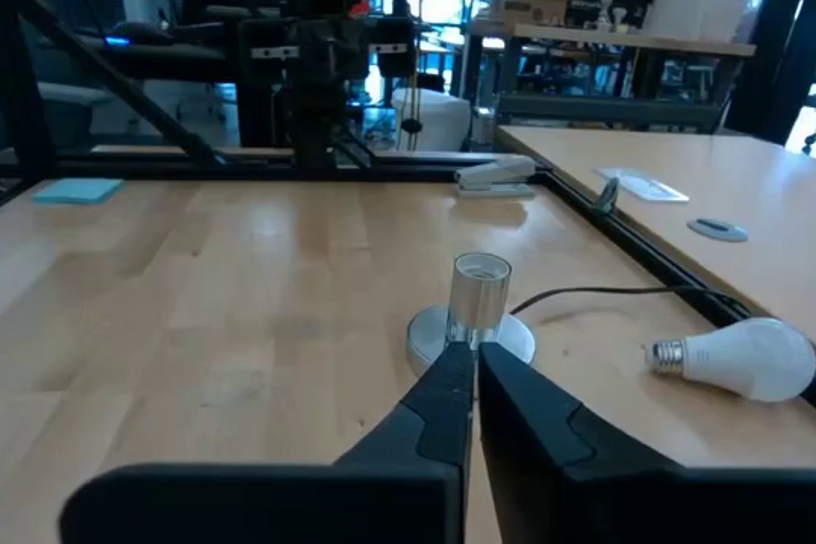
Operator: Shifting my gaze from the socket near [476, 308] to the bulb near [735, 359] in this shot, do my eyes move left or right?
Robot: right
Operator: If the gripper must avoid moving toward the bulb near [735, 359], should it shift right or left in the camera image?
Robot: left
